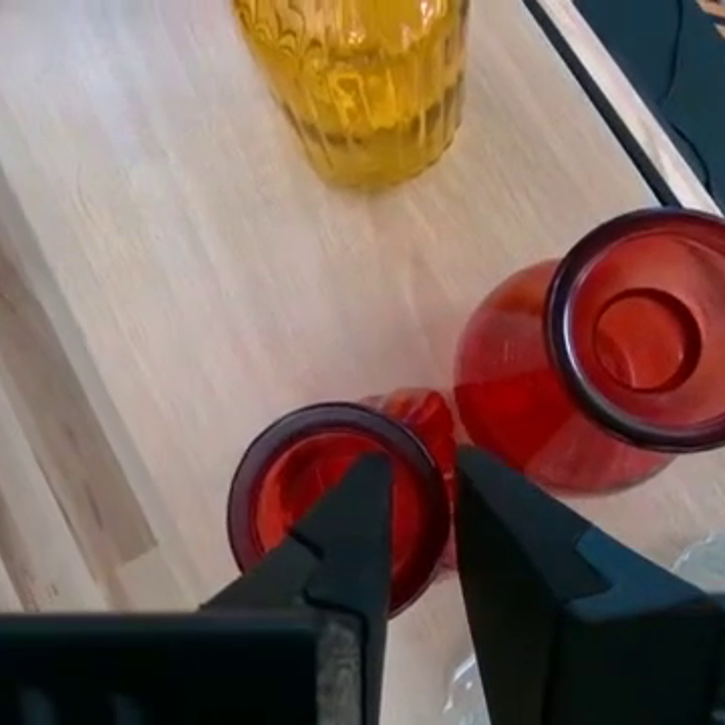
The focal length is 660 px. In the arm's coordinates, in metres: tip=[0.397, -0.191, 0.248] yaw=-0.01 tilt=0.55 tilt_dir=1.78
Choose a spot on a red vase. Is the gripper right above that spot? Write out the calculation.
Red vase: at (649, 353)
Spot straight below the gripper: (421, 475)
Error right in the image ≈ 0.042 m
Error up in the image ≈ 0.023 m
Image right, in the arm's axes = (cos(yaw), sin(yaw)) = (cos(-0.01), sin(-0.01)) = (1.000, -0.010)
Image up, in the arm's axes = (-sin(yaw), cos(yaw)) = (0.010, 1.000)
Move = error right * image right + error up * image up = 0.042 * (1.000, -0.010) + 0.023 * (0.010, 1.000) = (0.042, 0.023) m
Target = tip + move = (0.397, -0.191) + (0.042, 0.023) = (0.439, -0.168) m
Distance to move = sqrt(0.042^2 + 0.023^2) = 0.048 m
Lined up (within 0.02 m)? 0.048 >= 0.02, so no
